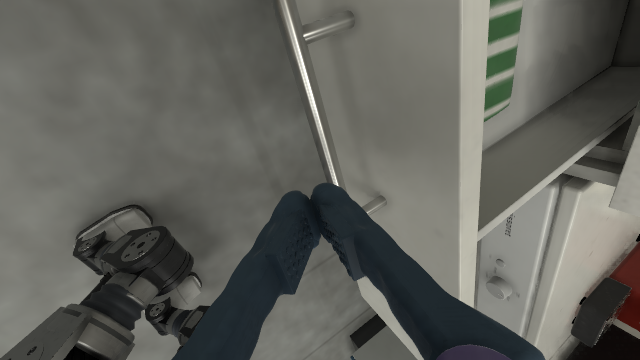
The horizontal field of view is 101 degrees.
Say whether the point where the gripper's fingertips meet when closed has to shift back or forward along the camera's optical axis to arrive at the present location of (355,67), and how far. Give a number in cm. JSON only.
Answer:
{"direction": "forward", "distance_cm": 3.8}

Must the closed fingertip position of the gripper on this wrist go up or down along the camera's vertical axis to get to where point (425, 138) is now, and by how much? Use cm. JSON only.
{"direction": "up", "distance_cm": 3.8}

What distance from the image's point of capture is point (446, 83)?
12.2 centimetres

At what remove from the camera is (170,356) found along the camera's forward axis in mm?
1128

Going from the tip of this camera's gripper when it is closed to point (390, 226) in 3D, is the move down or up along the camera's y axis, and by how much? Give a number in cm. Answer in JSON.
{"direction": "down", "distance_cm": 2.6}

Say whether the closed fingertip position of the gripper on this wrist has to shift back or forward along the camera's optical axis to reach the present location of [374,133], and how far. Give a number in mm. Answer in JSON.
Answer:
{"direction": "forward", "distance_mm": 56}

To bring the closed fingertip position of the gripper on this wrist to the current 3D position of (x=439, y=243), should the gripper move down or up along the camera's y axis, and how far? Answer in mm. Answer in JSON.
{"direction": "down", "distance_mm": 29}

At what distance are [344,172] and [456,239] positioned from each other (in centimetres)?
12.5

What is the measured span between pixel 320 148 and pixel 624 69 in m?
0.56

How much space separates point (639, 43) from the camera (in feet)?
1.33

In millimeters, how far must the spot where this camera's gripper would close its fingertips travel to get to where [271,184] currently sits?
963

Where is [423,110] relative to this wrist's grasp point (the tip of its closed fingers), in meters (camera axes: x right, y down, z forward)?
(0.057, -0.052, 0.007)

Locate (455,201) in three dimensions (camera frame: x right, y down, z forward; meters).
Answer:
(0.078, 0.012, 0.153)

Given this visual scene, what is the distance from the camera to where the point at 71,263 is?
2.731 feet

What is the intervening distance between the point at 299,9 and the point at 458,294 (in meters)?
0.24

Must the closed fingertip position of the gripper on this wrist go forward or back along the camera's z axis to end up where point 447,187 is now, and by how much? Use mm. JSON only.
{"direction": "forward", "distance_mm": 19}

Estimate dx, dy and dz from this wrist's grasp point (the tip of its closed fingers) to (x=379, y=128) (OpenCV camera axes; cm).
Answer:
(4.3, -5.0, 4.8)

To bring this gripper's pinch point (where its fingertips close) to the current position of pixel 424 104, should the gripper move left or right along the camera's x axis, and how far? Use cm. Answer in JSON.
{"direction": "right", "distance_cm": 5.6}

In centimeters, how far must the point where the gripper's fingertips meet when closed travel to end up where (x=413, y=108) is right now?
7.7

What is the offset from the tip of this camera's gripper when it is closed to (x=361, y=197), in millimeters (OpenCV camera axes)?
(43, 2, 127)
